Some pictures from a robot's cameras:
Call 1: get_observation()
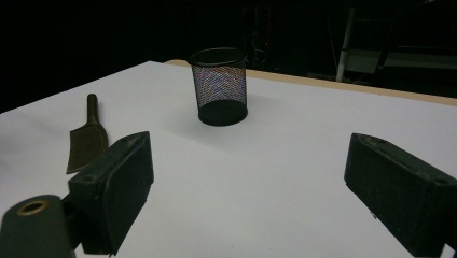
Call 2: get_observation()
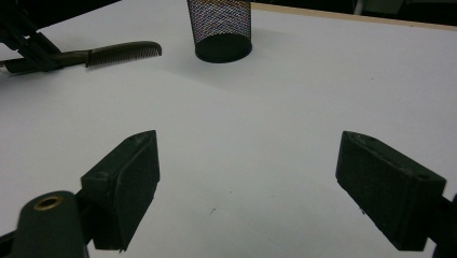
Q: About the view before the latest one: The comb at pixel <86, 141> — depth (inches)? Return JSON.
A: {"answer_in": 13.5}
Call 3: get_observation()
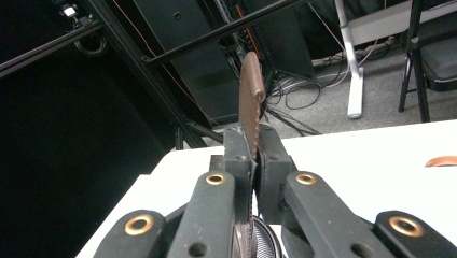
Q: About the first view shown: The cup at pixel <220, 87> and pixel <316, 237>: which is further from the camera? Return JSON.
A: {"answer": "cup at pixel <220, 87>"}
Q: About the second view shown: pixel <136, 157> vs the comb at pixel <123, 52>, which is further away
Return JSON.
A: {"answer": "comb at pixel <123, 52>"}
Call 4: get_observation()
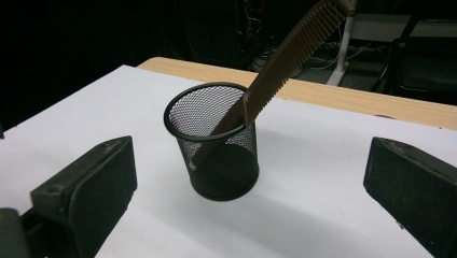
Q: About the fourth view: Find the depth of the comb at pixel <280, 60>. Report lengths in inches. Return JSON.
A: {"answer_in": 6.7}
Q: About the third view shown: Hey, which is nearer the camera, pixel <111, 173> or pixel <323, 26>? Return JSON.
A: {"answer": "pixel <111, 173>"}
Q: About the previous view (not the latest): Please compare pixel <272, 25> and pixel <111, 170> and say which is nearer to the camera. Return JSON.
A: {"answer": "pixel <111, 170>"}
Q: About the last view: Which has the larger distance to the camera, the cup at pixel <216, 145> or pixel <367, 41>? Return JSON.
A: {"answer": "pixel <367, 41>"}
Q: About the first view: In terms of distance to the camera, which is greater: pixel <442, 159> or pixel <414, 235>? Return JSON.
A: {"answer": "pixel <442, 159>"}
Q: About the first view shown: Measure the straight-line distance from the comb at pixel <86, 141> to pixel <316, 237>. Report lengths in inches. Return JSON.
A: {"answer_in": 12.8}
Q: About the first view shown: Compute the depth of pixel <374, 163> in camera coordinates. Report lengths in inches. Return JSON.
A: {"answer_in": 3.2}
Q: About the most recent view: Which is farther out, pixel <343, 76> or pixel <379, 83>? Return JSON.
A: {"answer": "pixel <343, 76>"}
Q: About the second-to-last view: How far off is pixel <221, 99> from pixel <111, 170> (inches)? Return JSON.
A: {"answer_in": 31.7}
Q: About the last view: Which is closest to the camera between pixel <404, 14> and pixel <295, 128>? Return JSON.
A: {"answer": "pixel <295, 128>"}
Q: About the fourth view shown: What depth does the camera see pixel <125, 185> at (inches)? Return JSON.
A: {"answer_in": 3.0}
